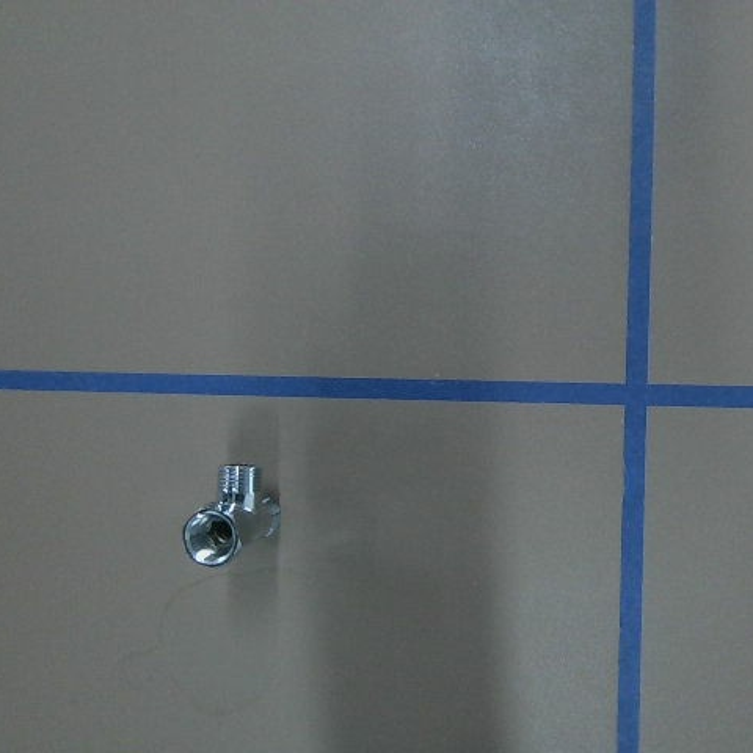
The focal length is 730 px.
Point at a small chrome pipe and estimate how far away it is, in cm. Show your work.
Position in the image: (243, 516)
Opposite edges: (184, 539), (261, 491)
Size in the image = √((261 - 184)² + (539 - 491)²) = 91 px
Physical size ≈ 4.1 cm
Distance = focal length · physical size / size in the image = 730 · 4.1 / 91 = 32.9 cm
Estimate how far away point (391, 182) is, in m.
0.356
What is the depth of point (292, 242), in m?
0.361
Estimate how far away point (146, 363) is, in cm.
36.8
